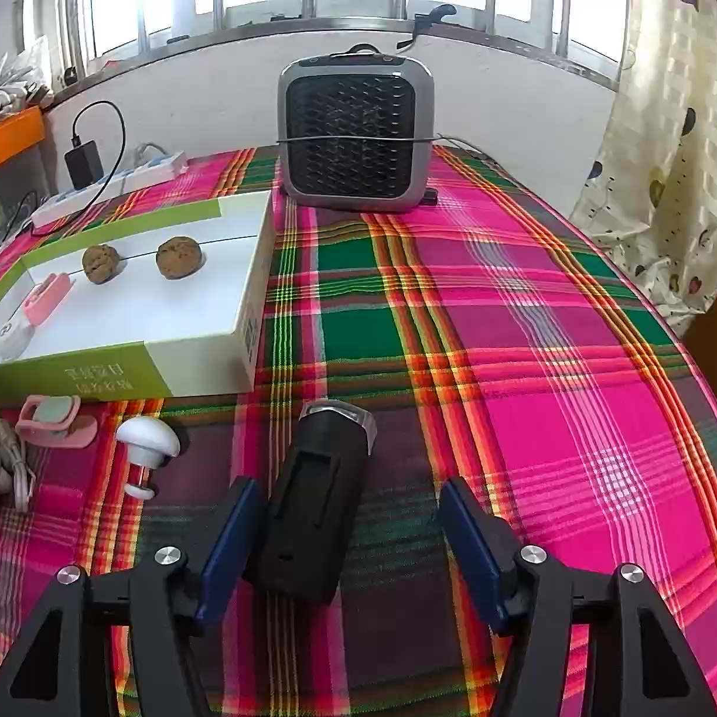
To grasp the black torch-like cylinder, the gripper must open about 2.7cm.
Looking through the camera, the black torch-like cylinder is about 10.4cm away.
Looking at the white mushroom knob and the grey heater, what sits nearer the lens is the white mushroom knob.
